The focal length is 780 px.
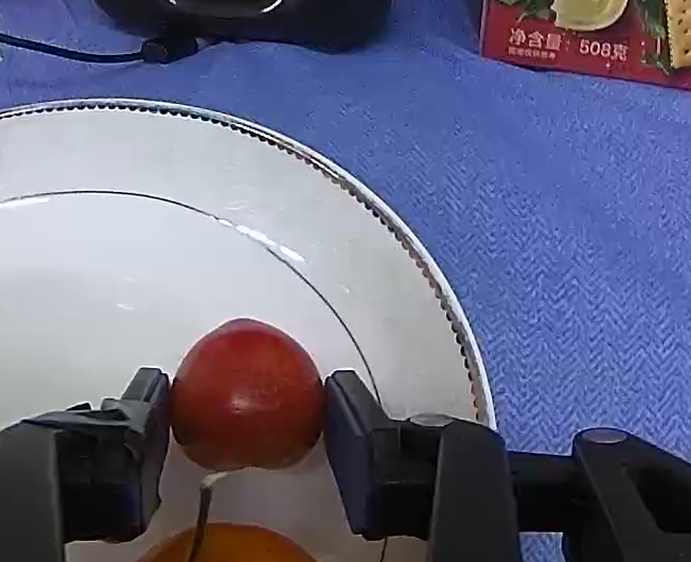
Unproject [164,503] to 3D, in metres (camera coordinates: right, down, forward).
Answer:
(-0.036, 0.047, 0.157)

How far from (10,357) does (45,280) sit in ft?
0.079

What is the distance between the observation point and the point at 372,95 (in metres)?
0.252

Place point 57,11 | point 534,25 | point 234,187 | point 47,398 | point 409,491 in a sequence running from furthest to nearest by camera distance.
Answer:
point 57,11
point 534,25
point 234,187
point 47,398
point 409,491

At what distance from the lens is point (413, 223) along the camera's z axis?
21.4 cm

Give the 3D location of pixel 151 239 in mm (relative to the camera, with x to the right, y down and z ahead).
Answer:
(-50, -11, 201)

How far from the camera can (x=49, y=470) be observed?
0.081m

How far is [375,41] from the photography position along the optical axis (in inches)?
10.76

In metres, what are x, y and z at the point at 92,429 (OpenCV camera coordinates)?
(-0.033, 0.020, 0.100)

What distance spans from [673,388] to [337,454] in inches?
3.80

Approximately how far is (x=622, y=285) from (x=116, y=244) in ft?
0.437

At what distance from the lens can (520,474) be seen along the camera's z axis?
0.300 feet

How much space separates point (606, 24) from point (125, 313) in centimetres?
17.5

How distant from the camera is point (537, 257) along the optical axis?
0.206m

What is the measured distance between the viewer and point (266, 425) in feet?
0.434

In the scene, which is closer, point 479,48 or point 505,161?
point 505,161

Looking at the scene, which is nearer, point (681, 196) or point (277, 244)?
point (277, 244)

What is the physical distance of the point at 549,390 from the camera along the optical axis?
18.1 cm

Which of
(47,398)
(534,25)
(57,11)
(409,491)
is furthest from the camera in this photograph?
(57,11)

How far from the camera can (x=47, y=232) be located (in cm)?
20.3

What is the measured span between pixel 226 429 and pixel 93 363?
64 millimetres

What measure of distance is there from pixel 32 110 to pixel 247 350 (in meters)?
0.113

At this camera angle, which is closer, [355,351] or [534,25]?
[355,351]
